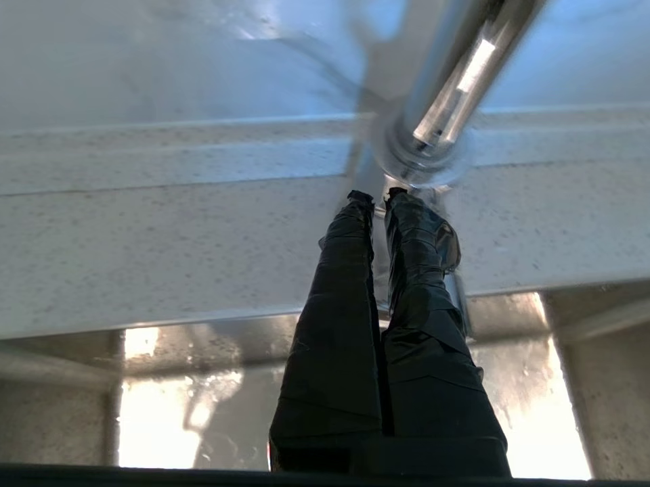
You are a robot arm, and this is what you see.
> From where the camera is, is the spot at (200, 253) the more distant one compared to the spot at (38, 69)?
yes
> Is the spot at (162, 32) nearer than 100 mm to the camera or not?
no
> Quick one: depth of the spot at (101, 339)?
about 267 mm
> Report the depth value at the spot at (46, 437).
about 312 mm
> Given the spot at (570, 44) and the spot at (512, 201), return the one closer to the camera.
the spot at (570, 44)
